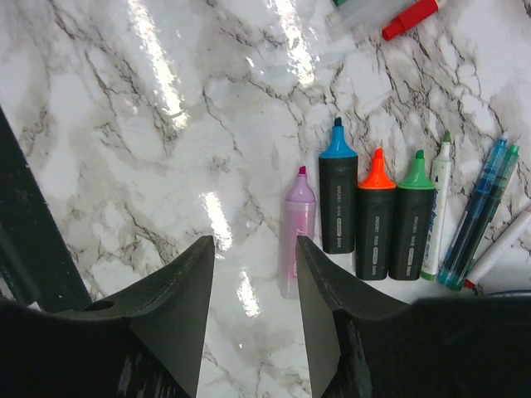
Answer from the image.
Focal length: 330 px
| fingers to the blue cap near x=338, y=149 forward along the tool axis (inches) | 3 |
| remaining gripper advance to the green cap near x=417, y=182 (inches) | 3 |
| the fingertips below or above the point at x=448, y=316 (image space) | above |
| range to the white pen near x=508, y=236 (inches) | 10 |
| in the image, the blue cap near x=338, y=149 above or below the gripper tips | above |
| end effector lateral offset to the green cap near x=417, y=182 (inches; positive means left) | -4 |
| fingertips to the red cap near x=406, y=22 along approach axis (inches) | 5 |
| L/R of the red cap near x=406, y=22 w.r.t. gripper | right |
